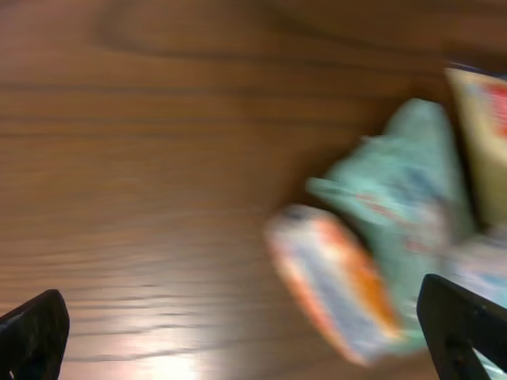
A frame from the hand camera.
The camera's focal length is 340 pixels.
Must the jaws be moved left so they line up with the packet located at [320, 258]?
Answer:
No
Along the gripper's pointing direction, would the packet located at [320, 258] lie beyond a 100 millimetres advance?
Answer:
No
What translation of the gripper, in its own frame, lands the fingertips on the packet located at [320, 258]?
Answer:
Right 41 millimetres, down 29 millimetres, forward 66 millimetres
